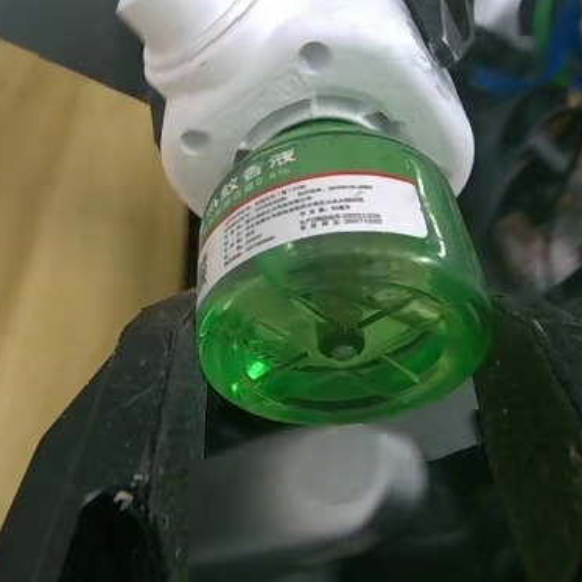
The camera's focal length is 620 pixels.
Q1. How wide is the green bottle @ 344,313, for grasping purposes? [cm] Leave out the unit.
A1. 3.8

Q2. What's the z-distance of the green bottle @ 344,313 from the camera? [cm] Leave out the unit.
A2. 8.2

